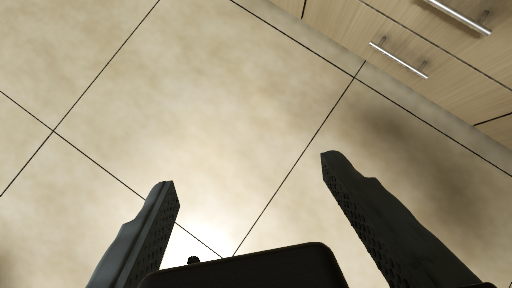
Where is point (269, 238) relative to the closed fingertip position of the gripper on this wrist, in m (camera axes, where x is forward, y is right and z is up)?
(0.609, 0.038, -0.223)

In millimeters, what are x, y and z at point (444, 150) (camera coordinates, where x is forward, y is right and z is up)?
(801, 500, -17)

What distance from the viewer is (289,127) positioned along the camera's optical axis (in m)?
0.822

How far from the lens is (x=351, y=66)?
0.845 metres

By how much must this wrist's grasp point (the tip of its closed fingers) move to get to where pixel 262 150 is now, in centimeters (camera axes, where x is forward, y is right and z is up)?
(64.6, 2.1, 0.2)

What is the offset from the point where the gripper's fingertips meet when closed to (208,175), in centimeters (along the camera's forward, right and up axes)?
(63.9, -12.3, -6.4)

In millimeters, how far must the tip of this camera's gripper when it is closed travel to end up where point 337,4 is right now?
615

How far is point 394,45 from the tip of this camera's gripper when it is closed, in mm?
625

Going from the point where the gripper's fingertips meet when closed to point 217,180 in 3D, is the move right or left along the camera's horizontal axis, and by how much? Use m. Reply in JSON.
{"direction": "left", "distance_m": 0.099}

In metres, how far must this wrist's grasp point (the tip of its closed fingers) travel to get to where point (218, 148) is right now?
0.657

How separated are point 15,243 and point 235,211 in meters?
0.582

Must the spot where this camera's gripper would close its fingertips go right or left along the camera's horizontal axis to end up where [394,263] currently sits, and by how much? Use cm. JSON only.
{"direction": "right", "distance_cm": 4.4}

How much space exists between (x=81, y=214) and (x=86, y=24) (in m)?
0.546

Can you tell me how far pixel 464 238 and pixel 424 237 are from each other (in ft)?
2.798

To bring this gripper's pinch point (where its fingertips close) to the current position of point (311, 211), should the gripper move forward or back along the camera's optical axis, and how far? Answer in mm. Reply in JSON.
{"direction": "forward", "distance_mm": 617}

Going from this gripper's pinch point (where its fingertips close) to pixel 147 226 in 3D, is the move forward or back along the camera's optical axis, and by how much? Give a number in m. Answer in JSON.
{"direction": "back", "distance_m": 0.044}

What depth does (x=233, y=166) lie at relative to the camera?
0.808m

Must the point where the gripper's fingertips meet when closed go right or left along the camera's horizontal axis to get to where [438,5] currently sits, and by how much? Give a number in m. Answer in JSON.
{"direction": "right", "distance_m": 0.287}

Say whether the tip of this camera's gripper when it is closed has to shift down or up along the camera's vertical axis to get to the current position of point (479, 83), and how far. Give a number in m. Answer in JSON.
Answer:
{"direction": "up", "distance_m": 0.141}

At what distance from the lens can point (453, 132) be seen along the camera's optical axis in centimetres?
80.8
